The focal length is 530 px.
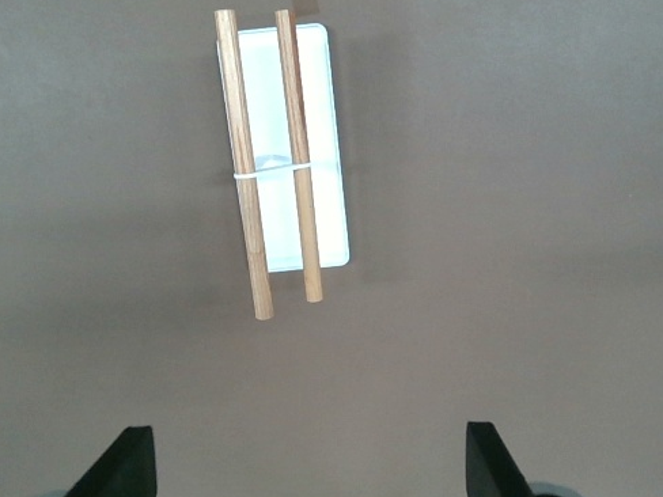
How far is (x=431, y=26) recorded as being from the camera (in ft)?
1.626

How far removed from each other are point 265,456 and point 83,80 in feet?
1.489

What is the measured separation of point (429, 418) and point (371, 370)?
9.3cm

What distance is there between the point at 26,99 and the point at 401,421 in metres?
0.523

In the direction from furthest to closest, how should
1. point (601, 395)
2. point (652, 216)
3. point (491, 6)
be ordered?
point (601, 395) → point (652, 216) → point (491, 6)

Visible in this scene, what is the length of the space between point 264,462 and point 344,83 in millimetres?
439

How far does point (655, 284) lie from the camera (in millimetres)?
561

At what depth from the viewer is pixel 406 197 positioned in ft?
1.772

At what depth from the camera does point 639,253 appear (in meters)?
0.552

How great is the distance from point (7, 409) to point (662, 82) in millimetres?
787

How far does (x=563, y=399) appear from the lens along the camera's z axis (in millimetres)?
599

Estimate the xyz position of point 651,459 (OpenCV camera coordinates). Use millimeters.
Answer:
(382, 253, 619)

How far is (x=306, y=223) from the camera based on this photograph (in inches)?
17.68

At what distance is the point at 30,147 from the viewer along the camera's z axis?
1.745 feet

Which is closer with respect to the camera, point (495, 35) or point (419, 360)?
point (495, 35)

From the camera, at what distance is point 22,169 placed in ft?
1.764

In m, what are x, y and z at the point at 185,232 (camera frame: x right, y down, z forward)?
(-0.152, -0.017, 0.554)

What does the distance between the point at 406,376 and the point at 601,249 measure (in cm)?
25.2

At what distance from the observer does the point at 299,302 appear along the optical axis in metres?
0.573

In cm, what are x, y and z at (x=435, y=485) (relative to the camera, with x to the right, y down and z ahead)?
(12.5, 28.4, 63.2)

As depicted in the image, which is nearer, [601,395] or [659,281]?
[659,281]

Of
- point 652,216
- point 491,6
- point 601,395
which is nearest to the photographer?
point 491,6
